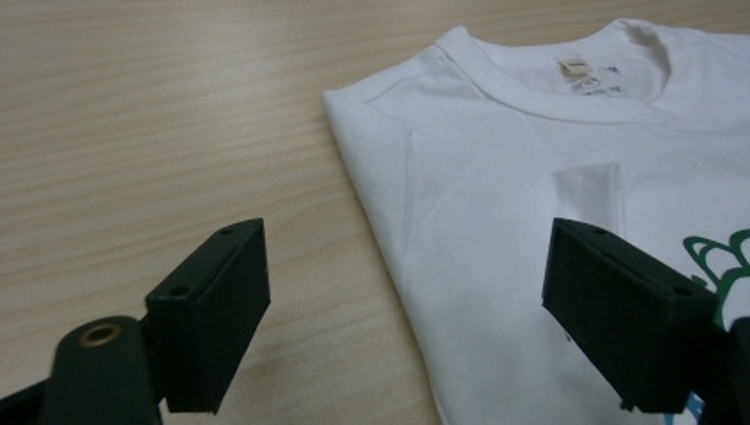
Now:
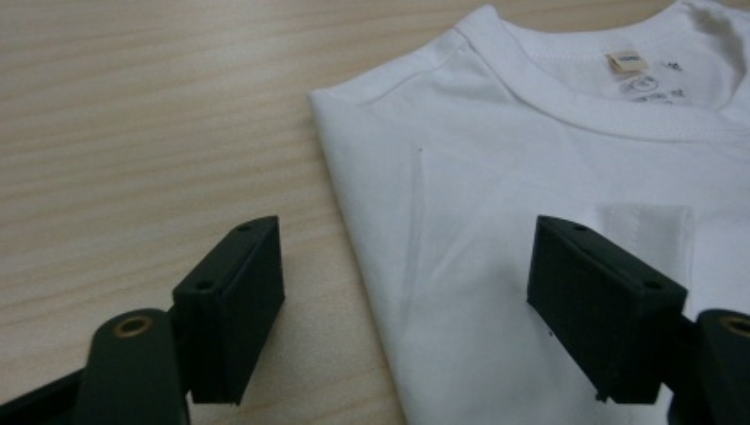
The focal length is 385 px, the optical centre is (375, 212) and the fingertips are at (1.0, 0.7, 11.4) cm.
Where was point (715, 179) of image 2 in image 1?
[646, 151]
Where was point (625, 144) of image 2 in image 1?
[574, 127]
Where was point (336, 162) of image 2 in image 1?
[346, 141]
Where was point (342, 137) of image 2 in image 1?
[350, 123]
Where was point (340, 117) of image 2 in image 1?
[348, 110]
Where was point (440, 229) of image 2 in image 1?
[429, 187]
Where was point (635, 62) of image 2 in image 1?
[582, 67]
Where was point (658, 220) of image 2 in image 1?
[596, 175]
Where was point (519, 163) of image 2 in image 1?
[490, 142]
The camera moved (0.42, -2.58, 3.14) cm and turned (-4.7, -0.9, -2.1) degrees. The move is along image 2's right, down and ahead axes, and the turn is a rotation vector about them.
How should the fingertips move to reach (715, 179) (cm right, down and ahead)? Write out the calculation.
Match in image 1: (646, 151)
Lens distortion: small
Without the rotation = (646, 151) rotated by (4.7, 0.9, 2.1) degrees = (662, 128)
Disparity in x = 662 - 715 = -53 px
Pixels from centre = 662 - 375 = 287 px
Depth = (focal length * move right - pixels from centre * move ahead) / disparity = (385 * 0.42 - 287 * 3.14) / (-53) = (161.7 - 901.18) / (-53) = -739.48 / (-53) = 14.0 cm
Right of the camera = (x - centre x) * depth / focal length = (715 - 375) * 14.0 / 385 = 12.4 cm
Down from the camera = (y - centre y) * depth / focal length = (179 - 212) * 14.0 / 385 = -1.2 cm
Offset = (right, down, depth) - fingertips = (12.4, -1.2, 14.0) - (1.0, 0.7, 11.4) = (11.4, -1.9, 2.6) cm
Would the fingertips close on that exact spot? no
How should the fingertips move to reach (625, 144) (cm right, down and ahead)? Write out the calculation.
Match in image 1: (574, 127)
Lens distortion: small
Without the rotation = (574, 127) rotated by (4.7, 0.9, 2.1) degrees = (590, 100)
Disparity in y = 100 - 144 = -44 px
Pixels from centre = 100 - 212 = -112 px
Depth = (focal length * move down - pixels from centre * move ahead) / disparity = (385 * (-2.58) - (-112) * 3.14) / (-44) = (-993.3 - (-351.68)) / (-44) = -641.62 / (-44) = 14.6 cm
Right of the camera = (x - centre x) * depth / focal length = (625 - 375) * 14.6 / 385 = 9.5 cm
Down from the camera = (y - centre y) * depth / focal length = (144 - 212) * 14.6 / 385 = -2.6 cm
Offset = (right, down, depth) - fingertips = (9.5, -2.6, 14.6) - (1.0, 0.7, 11.4) = (8.5, -3.3, 3.2) cm
Would the fingertips close on that exact spot? no
